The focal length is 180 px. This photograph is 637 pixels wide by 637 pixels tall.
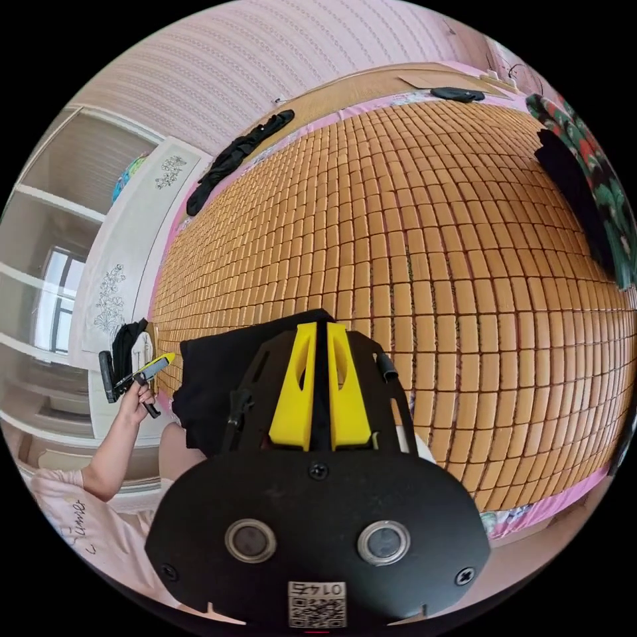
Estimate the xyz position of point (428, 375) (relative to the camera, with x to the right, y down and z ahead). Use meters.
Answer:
(0.111, 0.051, 0.161)

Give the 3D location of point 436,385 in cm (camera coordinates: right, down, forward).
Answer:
(11.8, 6.1, 15.6)

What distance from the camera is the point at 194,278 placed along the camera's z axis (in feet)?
1.593

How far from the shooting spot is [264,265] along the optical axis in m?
0.328

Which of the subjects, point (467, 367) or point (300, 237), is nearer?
point (467, 367)

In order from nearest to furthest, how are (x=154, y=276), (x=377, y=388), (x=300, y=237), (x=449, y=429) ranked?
(x=377, y=388), (x=449, y=429), (x=300, y=237), (x=154, y=276)

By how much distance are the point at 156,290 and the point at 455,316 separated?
49.59 inches

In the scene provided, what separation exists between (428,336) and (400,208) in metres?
0.174

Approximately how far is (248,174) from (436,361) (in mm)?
743

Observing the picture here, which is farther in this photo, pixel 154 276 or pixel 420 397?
pixel 154 276

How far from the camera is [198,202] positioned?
2.217 ft

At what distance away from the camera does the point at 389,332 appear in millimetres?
189

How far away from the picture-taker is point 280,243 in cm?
31.6

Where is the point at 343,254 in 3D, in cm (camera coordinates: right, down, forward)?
(3.6, -9.6, 24.3)

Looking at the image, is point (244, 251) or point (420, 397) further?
point (244, 251)

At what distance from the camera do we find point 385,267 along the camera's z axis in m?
0.205

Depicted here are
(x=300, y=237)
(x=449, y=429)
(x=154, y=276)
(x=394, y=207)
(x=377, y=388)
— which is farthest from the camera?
(x=154, y=276)

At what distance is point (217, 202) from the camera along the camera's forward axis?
1.836 ft

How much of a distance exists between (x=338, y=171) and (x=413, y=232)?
0.211 m

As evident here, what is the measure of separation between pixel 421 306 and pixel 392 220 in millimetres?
122

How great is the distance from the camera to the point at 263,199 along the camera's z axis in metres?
0.380

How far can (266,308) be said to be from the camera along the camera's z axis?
0.298m

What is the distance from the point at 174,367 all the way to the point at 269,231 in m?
0.489
